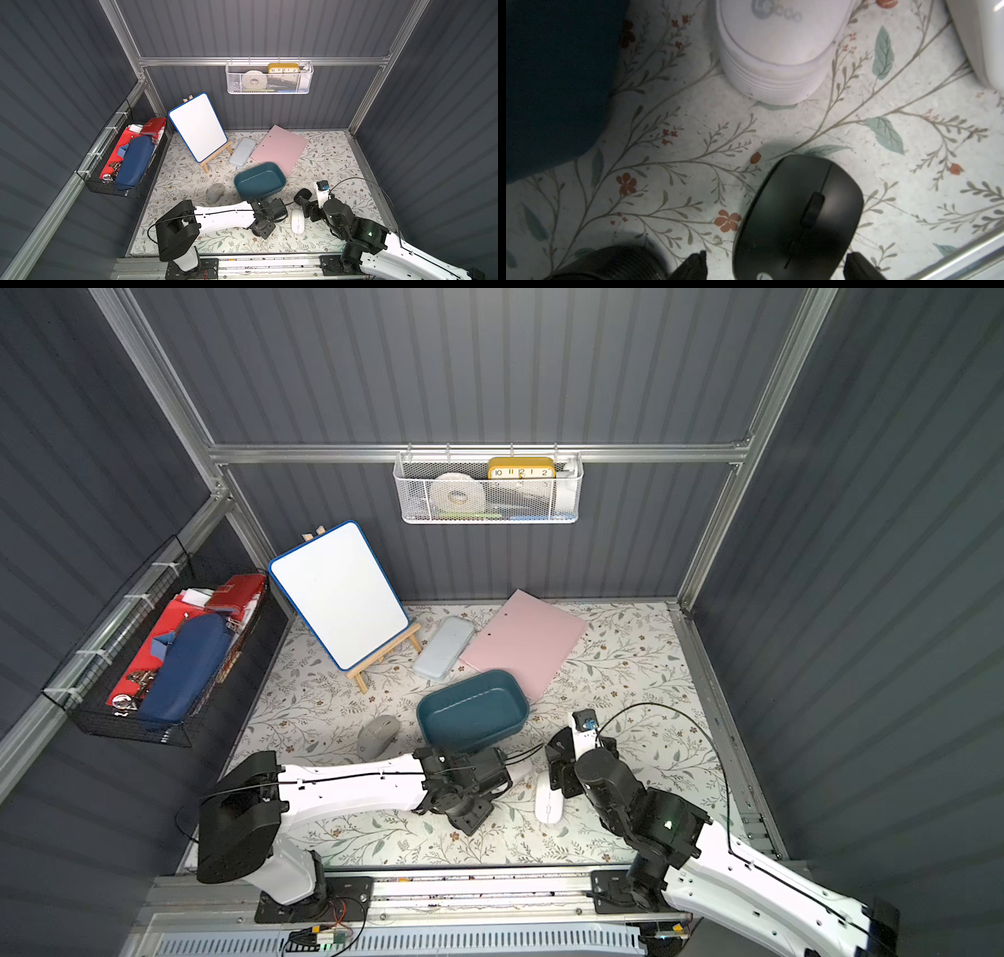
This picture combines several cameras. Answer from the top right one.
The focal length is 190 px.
Of the ribbed white mouse seen at (x=781, y=33) and the black mouse seen at (x=798, y=232), the manipulator's fingertips sit nearer to the black mouse.
